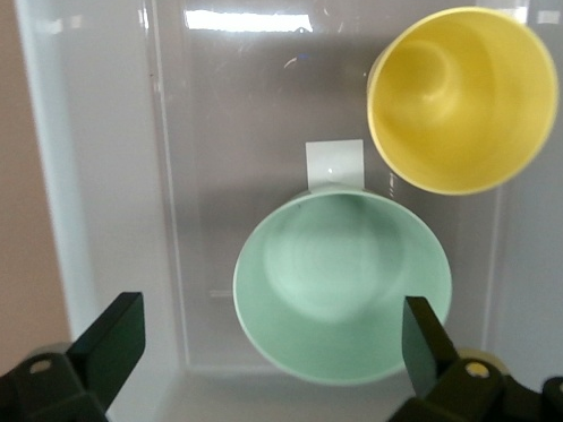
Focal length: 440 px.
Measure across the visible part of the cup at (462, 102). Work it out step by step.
Physical size ~ 7.8 cm
Edge pixels: (462, 7), (462, 195)
Size in pixels = 195 - 7 = 188 px
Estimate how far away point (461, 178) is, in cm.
20.1
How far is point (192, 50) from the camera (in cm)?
26.0
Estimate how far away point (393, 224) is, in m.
0.279
